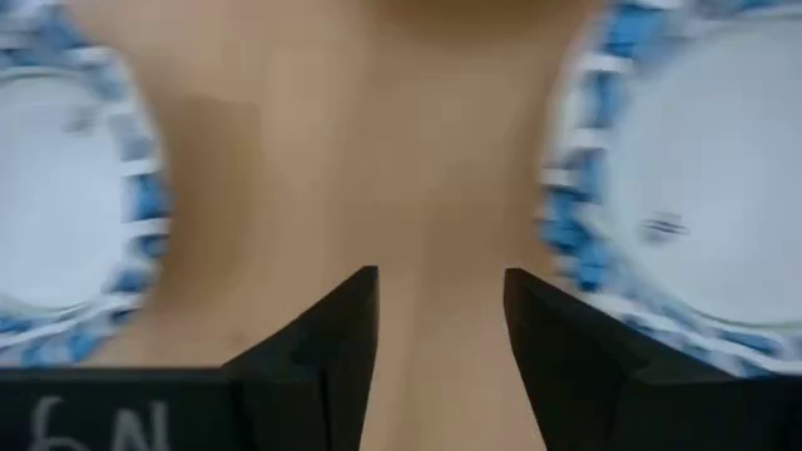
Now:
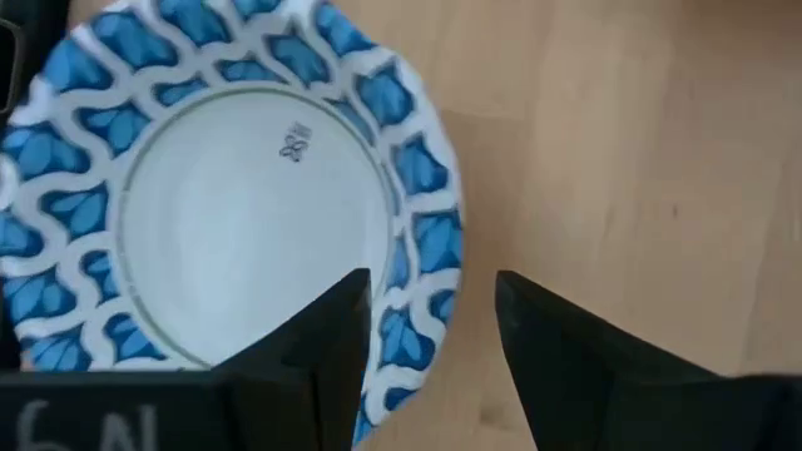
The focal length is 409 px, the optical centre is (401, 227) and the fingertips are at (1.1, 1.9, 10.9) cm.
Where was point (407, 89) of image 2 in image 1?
[111, 80]
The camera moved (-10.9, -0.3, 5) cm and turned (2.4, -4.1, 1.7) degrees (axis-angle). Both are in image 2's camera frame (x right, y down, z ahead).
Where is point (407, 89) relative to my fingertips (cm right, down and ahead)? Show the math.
Match in image 1: (111, 80)
Lens distortion: small
Without the rotation = (111, 80) rotated by (-2.4, 4.1, -1.7) degrees = (153, 113)
Parallax in x = 153 − 407 = -254 px
Pixels from centre = 153 − 401 = -248 px
Depth = (focal length × move right − pixels from centre × move ahead) / parallax = (409 × (-10.9) − (-248) × 5) / (-254) = (-4458.1 − (-1240)) / (-254) = -3218.1 / (-254) = 12.7 cm
Right of the camera = (x − centre x) × depth / focal length = (407 − 401) × 12.7 / 409 = 0.2 cm
Down from the camera = (y − centre y) × depth / focal length = (89 − 227) × 12.7 / 409 = -4.3 cm
From the fingertips = (right, down, depth) − fingertips = (0.2, -4.3, 12.7) − (1.1, 1.9, 10.9) = (-0.9, -6.2, 1.8) cm
Would closing now pinch that exact spot? no
